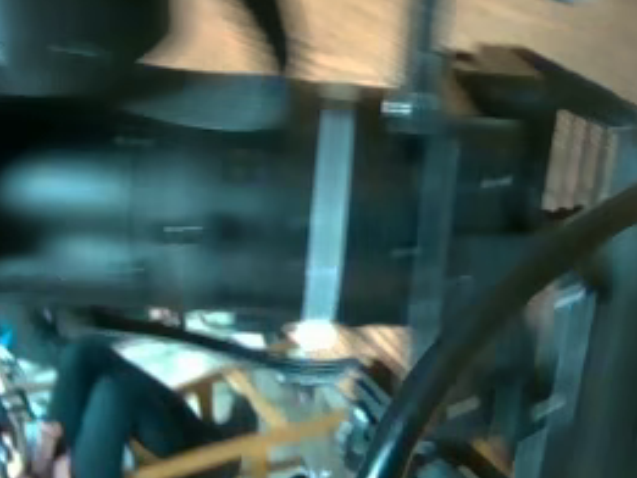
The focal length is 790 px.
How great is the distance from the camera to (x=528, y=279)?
104 millimetres

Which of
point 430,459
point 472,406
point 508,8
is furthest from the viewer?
point 430,459

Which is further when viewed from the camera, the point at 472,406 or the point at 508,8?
the point at 508,8

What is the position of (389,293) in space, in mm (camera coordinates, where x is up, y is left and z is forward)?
(-11, -15, 164)

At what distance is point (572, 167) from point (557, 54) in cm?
27.3

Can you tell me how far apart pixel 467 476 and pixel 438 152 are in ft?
1.197

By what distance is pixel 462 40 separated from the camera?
45.1cm

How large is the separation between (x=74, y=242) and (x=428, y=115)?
75mm

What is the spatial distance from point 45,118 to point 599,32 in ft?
0.954

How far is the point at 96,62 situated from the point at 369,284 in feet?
0.223

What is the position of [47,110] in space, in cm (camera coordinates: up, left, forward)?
(2.5, 5.3, 15.9)

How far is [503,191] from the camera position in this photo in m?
0.146

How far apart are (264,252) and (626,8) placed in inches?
10.47

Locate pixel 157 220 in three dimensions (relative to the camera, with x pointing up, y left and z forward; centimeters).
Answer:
(0.4, 3.2, 16.1)

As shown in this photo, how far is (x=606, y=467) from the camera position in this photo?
132 millimetres

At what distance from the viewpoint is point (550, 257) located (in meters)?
0.106

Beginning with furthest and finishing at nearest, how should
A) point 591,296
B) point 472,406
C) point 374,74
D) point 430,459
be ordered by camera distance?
point 374,74 > point 430,459 > point 472,406 > point 591,296

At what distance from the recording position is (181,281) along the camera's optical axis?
0.168 meters

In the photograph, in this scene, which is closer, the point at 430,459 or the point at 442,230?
the point at 442,230

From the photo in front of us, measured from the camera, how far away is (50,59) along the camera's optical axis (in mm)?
138

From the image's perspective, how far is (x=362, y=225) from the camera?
16.0 centimetres

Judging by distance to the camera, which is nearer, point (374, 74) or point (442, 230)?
point (442, 230)

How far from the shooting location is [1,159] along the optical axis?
15.8cm
